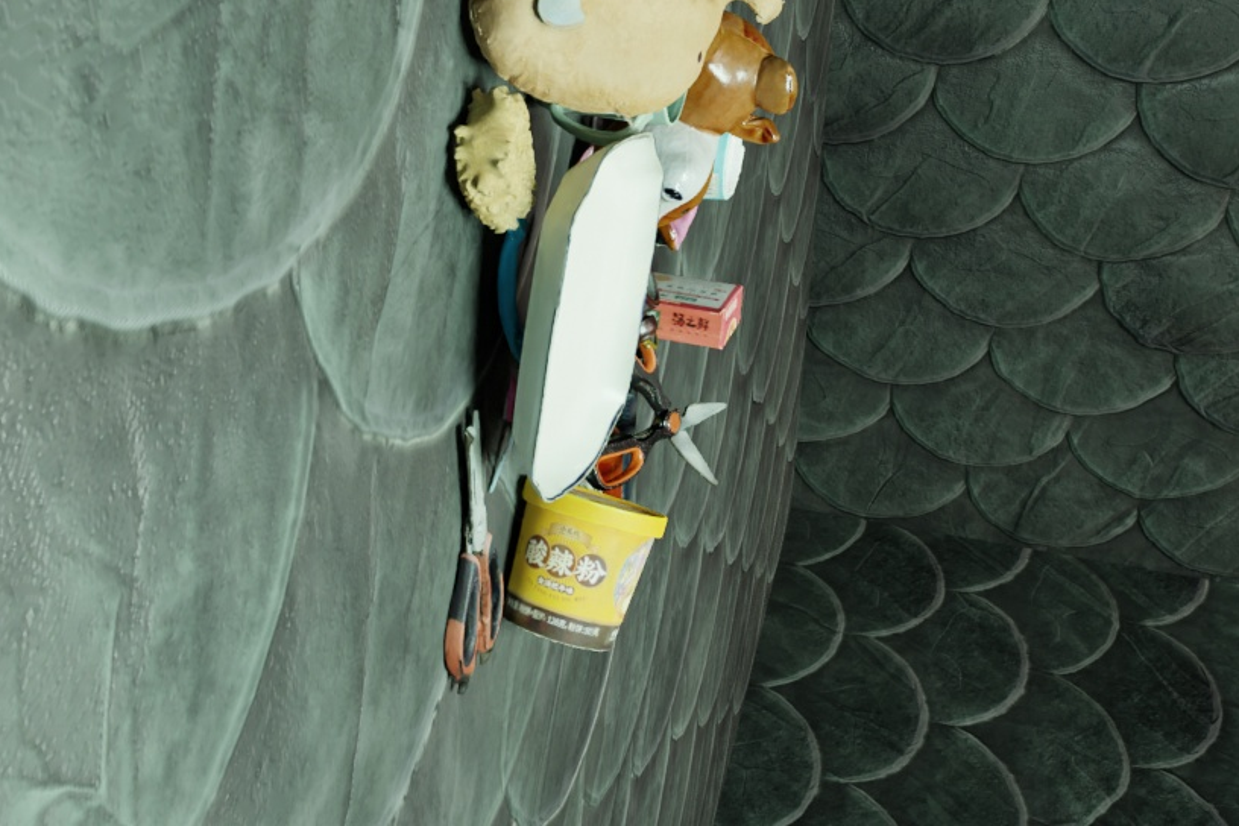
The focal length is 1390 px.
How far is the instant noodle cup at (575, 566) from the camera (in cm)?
112.0
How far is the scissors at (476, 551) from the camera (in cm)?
99.2
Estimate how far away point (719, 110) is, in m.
1.044
